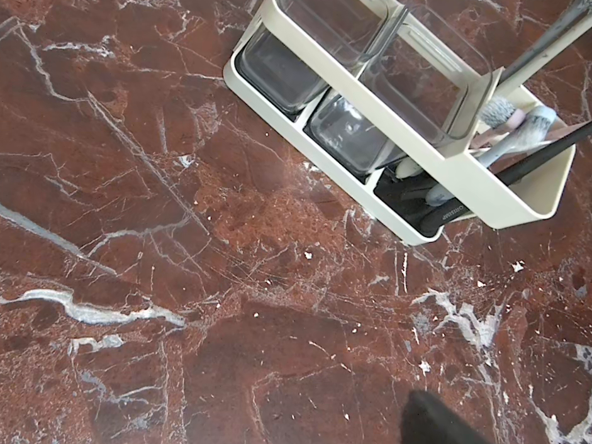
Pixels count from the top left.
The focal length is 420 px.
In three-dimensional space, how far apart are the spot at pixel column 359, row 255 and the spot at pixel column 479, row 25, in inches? Estimated: 12.2 inches.
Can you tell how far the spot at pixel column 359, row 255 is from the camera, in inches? Estimated at 15.2 inches.
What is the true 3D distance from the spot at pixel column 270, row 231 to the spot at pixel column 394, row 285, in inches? Just about 4.7 inches.
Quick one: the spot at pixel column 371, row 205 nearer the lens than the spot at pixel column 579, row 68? yes
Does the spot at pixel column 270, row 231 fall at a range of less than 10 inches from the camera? no
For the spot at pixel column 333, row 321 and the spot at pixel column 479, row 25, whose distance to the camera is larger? That's the spot at pixel column 479, row 25.
